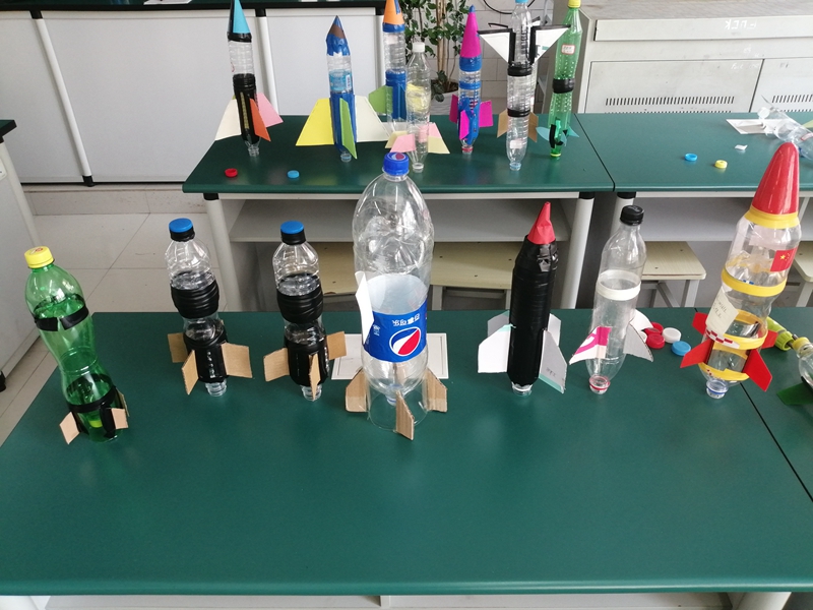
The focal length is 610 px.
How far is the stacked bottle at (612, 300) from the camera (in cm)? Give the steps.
Opposite edges: (634, 205), (596, 393)
True size ≈ 27.4 cm
Apparent size = √((634 − 596)² + (393 − 205)²) = 192 px
Depth = focal length × true size / apparent size = 610 × 27.4 / 192 = 87.1 cm
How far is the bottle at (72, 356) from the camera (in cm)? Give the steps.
Opposite edges: (46, 246), (100, 440)
True size ≈ 29.6 cm
Apparent size = √((100 − 46)² + (440 − 246)²) = 201 px
Depth = focal length × true size / apparent size = 610 × 29.6 / 201 = 89.8 cm
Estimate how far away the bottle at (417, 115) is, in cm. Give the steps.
Opposite edges: (418, 41), (418, 173)
True size ≈ 34.6 cm
Apparent size = 173 − 41 = 132 px
Depth = focal length × true size / apparent size = 610 × 34.6 / 132 = 159.9 cm
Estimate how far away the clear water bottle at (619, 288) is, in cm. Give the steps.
Opposite edges: (635, 205), (596, 393)
True size ≈ 27.4 cm
Apparent size = √((635 − 596)² + (393 − 205)²) = 192 px
Depth = focal length × true size / apparent size = 610 × 27.4 / 192 = 87.1 cm
